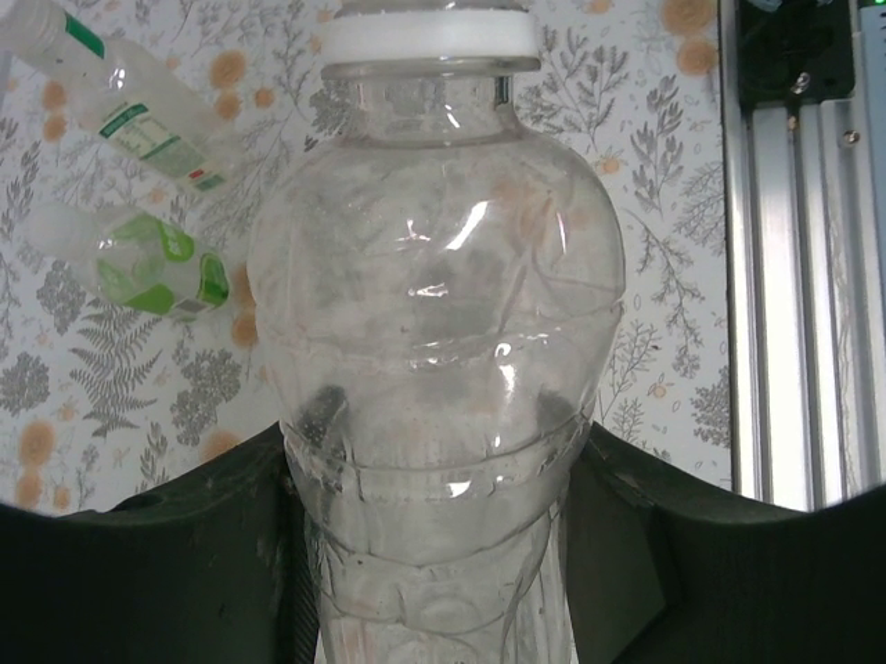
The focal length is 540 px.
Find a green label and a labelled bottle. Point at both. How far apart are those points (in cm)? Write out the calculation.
Green label: at (75, 28), depth ≈ 32.9 cm
Labelled bottle: at (136, 262), depth ≈ 35.8 cm
Gap in the image plane ≈ 14.2 cm
Depth gap = 35.8 - 32.9 = 2.9 cm
Distance = sqrt(gap in the image plane^2 + depth gap^2) = sqrt(14.2^2 + 2.9^2) = 14.5 cm
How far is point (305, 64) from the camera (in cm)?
49.1
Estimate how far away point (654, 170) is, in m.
0.399
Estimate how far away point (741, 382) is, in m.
0.361
